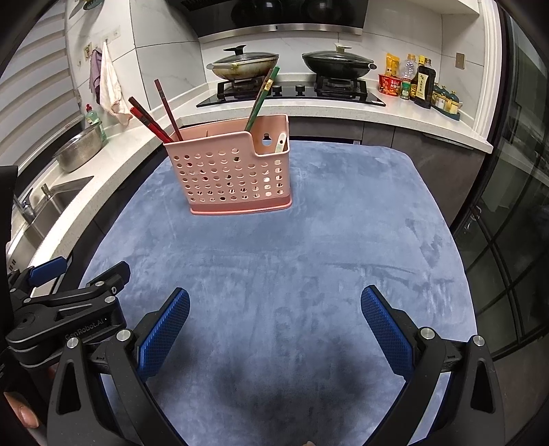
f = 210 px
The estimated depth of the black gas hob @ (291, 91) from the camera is 29.5 inches.
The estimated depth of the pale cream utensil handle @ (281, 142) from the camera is 12.8 inches.
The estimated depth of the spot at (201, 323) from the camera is 9.5 inches.
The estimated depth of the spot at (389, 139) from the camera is 25.5 inches.
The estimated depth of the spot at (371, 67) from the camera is 22.7 inches.
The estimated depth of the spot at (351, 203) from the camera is 14.1 inches.
